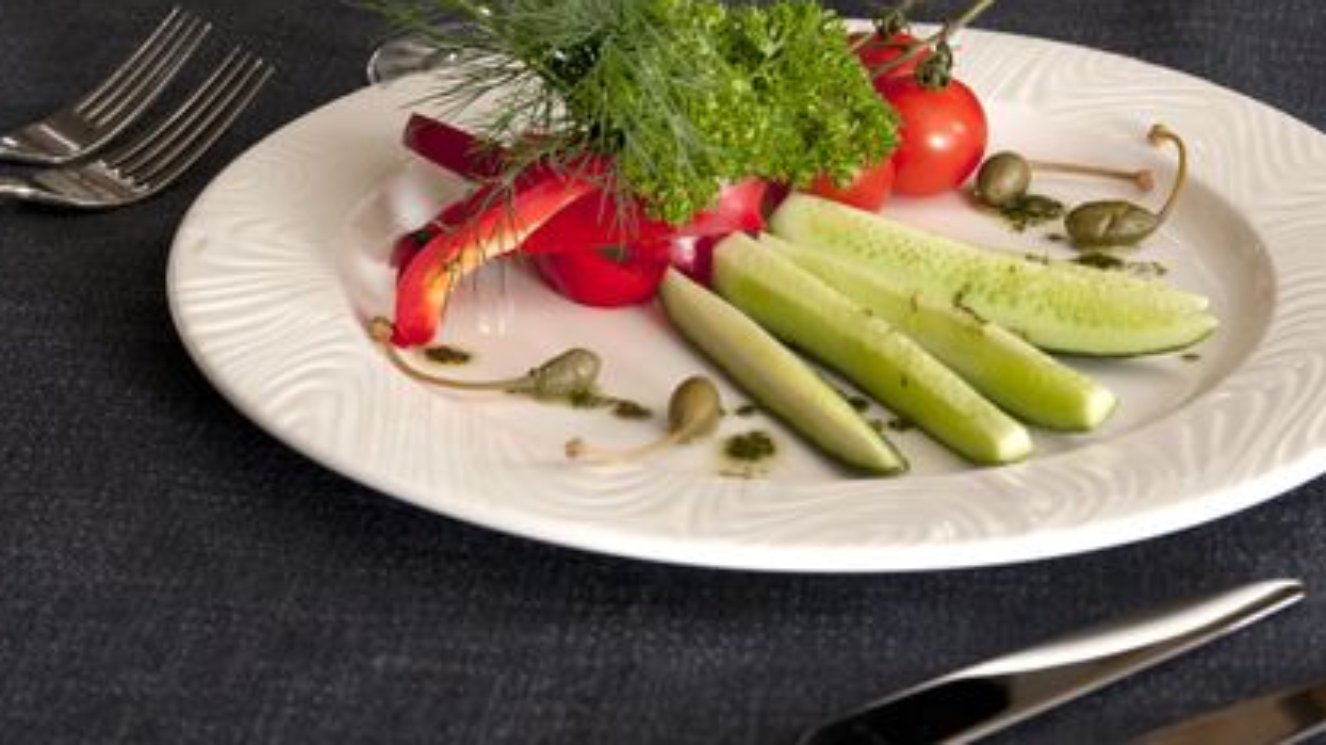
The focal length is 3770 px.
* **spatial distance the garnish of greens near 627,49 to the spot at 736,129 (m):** 0.031
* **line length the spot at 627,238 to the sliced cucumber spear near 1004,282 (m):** 0.086
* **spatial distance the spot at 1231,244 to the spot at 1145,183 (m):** 0.035
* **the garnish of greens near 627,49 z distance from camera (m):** 0.865
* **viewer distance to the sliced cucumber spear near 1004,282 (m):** 0.841
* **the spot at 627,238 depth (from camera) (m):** 0.858
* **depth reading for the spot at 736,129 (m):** 0.865
